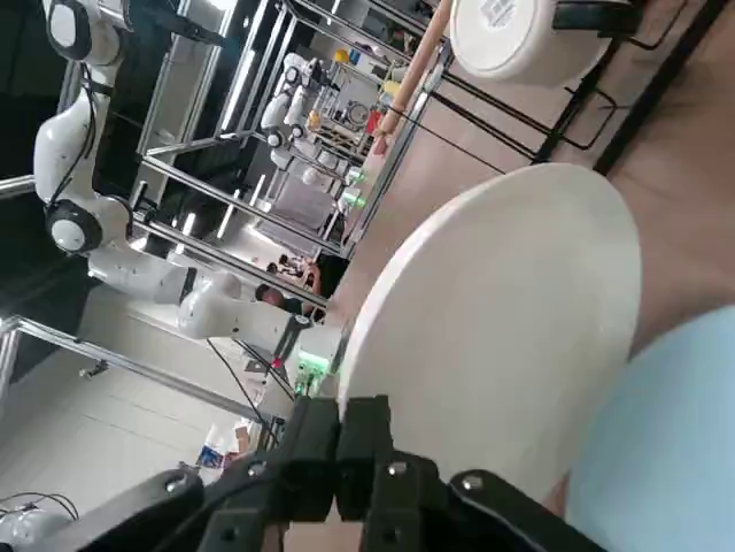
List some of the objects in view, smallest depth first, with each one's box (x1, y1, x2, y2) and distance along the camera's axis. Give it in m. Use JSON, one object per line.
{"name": "white plastic container", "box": [450, 0, 610, 87], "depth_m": 0.298}
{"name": "black metal rack", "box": [428, 0, 728, 174], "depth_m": 0.446}

